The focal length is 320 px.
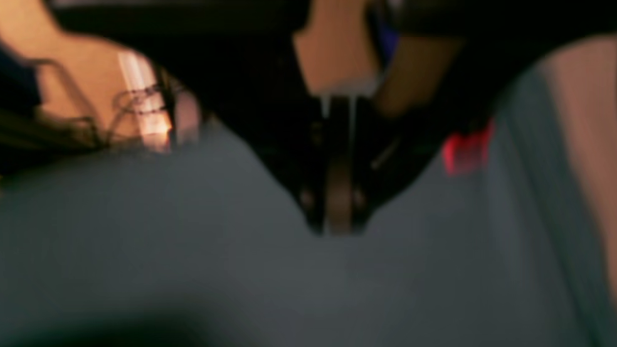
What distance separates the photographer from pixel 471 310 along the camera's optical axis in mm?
201

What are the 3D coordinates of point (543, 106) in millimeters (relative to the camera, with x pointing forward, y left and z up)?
(226, -169, 48)

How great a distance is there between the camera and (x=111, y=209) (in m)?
0.195

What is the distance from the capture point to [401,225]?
20.6 centimetres

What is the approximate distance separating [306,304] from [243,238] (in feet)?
0.179

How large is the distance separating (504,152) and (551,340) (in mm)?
125

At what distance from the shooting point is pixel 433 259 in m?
0.204

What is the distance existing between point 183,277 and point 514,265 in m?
0.206

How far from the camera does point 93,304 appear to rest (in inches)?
7.35

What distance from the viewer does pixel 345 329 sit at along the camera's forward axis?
0.193m

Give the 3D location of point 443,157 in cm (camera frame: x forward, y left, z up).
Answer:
(21.5, -9.3, 1.1)

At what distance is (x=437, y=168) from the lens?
21.3 centimetres

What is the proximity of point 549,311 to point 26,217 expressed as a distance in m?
0.310

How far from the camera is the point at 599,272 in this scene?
0.210 meters

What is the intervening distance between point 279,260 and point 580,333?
204mm

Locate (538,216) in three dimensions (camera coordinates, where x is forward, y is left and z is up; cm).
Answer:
(21.3, -15.8, -2.9)

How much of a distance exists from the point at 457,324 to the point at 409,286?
3.8 cm

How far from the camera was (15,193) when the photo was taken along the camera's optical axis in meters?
0.192
